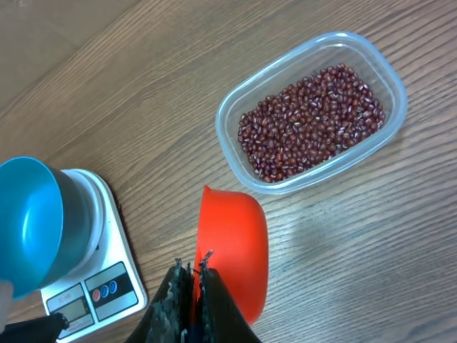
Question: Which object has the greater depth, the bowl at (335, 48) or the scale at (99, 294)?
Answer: The scale

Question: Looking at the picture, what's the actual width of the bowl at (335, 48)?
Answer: 0.158 metres

